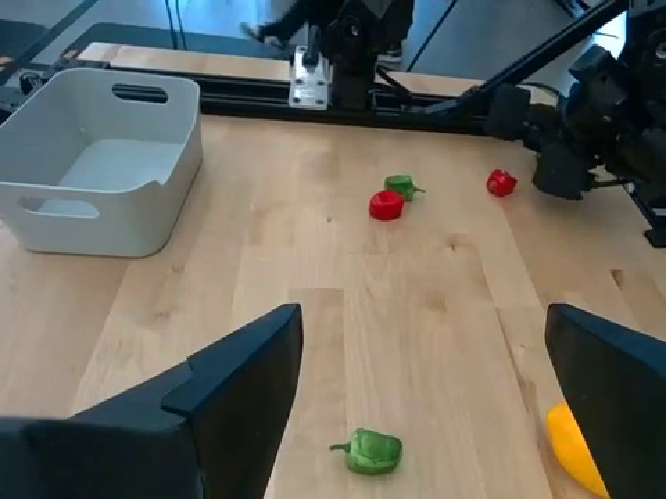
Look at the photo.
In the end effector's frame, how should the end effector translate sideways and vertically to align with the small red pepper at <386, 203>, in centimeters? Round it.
The alignment correction needed for the small red pepper at <386, 203> in gripper coordinates is 1 cm to the left and 6 cm down.
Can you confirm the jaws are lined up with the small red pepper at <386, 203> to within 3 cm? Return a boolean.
false
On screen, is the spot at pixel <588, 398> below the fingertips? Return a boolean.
True.
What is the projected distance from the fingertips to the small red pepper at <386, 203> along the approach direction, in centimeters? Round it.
The small red pepper at <386, 203> is 37 cm ahead.
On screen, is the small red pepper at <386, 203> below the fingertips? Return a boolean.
False.
